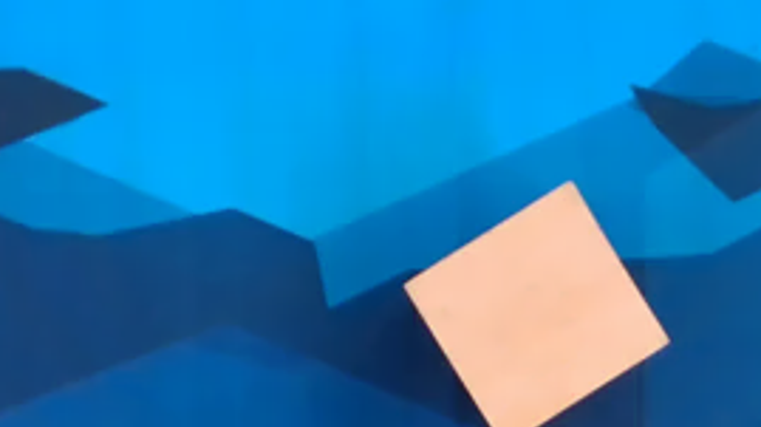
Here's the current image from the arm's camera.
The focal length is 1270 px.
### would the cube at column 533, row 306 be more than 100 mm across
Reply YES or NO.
NO

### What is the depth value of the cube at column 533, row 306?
~38.9 cm

